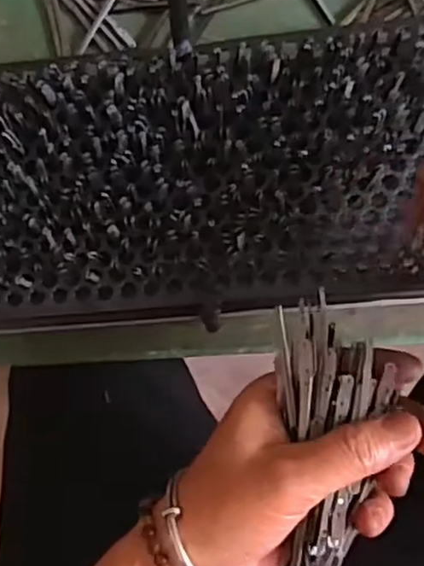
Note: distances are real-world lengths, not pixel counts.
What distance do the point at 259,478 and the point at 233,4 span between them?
0.309 meters

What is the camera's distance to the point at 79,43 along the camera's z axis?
0.432m

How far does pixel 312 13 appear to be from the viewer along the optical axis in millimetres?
429

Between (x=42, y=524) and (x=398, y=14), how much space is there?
41.9 centimetres

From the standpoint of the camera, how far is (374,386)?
291 mm

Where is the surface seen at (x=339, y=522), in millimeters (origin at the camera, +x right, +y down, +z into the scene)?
(52, 99, 273)

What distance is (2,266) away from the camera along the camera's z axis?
33.6cm

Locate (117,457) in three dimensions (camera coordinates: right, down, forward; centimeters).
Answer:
(-7.3, 13.3, 49.5)

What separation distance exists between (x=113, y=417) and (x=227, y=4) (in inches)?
11.83

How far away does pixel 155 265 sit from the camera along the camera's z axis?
0.335 meters

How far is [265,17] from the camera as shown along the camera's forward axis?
432 mm

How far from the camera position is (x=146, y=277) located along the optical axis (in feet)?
1.099

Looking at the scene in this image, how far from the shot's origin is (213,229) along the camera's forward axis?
341 millimetres

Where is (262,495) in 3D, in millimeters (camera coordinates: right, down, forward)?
(19, 84, 261)

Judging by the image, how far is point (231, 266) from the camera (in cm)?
33.7
